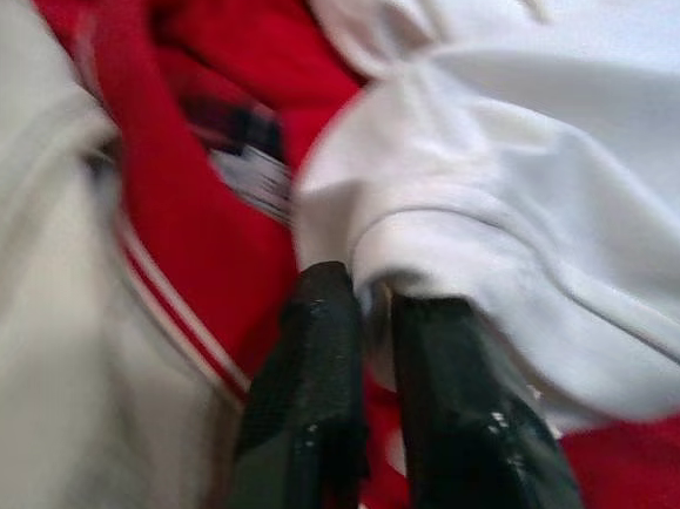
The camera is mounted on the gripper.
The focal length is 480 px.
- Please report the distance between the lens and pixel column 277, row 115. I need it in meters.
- 0.145 meters.
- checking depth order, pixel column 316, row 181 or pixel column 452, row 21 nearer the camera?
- Pixel column 316, row 181.
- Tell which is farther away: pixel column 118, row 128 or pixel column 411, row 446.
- Pixel column 118, row 128.
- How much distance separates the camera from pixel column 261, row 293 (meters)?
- 0.116 meters.
